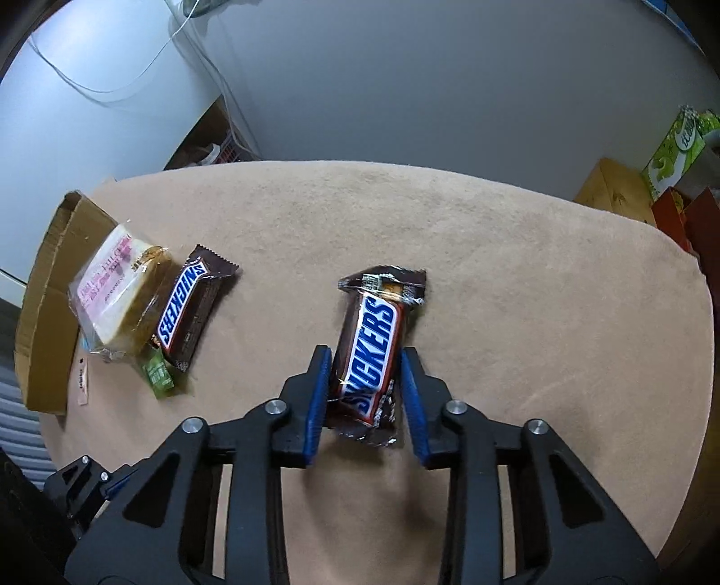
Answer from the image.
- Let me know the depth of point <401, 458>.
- 11.0 centimetres.
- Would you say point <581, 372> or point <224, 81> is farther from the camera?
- Point <224, 81>.
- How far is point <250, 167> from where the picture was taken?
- 19.1 centimetres.
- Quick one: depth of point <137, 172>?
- 39.9 centimetres.
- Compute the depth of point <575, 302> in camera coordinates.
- 11.7 centimetres.
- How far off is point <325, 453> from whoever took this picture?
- 11.6 centimetres.
